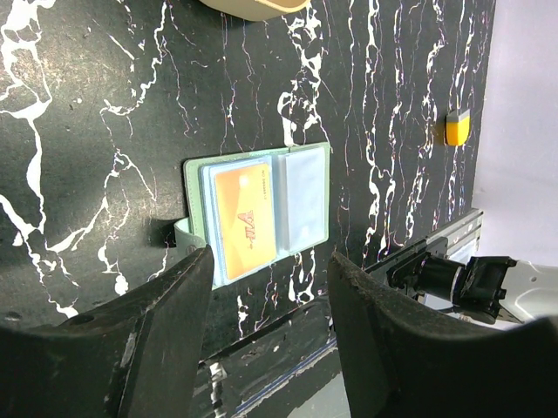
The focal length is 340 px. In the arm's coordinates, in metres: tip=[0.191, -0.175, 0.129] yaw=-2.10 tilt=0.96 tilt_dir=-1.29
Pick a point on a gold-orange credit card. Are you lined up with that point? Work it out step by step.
Gold-orange credit card: pixel (245, 205)
Going straight down, the gripper lands at: (149, 210)
Error right in the image ~ 0.072 m
Error up in the image ~ -0.004 m
Image right, in the arm's axes = (cos(yaw), sin(yaw)) = (cos(-2.10), sin(-2.10)) = (-0.505, -0.863)
Image up, in the arm's axes = (-sin(yaw), cos(yaw)) = (0.863, -0.505)
Move = error right * image right + error up * image up = 0.072 * (-0.505, -0.863) + (-0.004) * (0.863, -0.505) = (-0.040, -0.060) m
Target = tip + move = (0.191, -0.175) + (-0.040, -0.060) = (0.151, -0.235) m
Length of the move = sqrt((-0.040)**2 + (-0.060)**2) = 0.072 m
Lined up (within 0.02 m)? 0.072 >= 0.02, so no
